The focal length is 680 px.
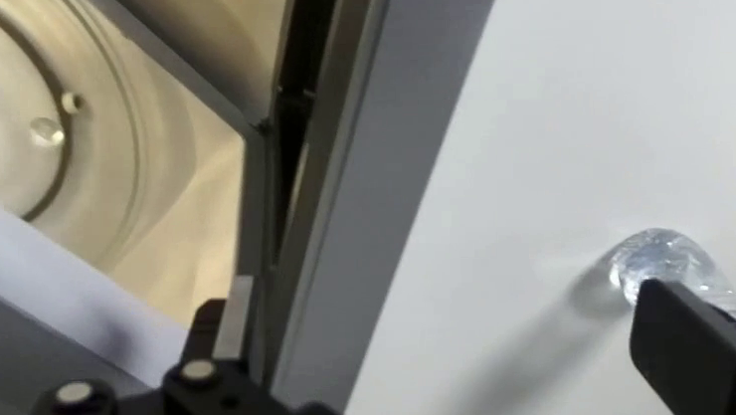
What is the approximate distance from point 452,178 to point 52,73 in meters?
0.268

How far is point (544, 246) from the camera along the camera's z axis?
1.740ft

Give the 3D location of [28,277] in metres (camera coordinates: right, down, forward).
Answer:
(-0.102, 0.021, 0.196)

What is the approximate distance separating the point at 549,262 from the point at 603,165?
0.290ft

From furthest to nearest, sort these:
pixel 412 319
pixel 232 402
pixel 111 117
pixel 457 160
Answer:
pixel 412 319 → pixel 457 160 → pixel 111 117 → pixel 232 402

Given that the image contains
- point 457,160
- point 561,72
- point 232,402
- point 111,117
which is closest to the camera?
point 232,402

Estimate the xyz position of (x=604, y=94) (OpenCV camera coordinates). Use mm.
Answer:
(154, -74, 462)

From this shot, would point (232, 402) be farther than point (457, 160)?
No

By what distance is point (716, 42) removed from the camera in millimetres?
450

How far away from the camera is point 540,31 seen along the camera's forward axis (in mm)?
431

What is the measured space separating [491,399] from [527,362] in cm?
5.2

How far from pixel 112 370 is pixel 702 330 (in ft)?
0.522

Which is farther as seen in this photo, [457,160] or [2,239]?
[457,160]

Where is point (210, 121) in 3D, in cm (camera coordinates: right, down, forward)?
(-9.2, -5.0, 39.1)

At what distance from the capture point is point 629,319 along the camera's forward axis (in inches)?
23.02

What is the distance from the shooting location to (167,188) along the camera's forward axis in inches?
15.89

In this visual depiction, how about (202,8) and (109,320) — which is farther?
(202,8)

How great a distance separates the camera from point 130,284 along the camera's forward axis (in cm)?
42.3

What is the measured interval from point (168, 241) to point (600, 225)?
0.317m

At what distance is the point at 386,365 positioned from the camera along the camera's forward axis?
0.586 metres

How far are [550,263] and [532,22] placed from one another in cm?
19.7

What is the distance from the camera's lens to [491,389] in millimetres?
617

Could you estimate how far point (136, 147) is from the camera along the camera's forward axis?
0.389 m
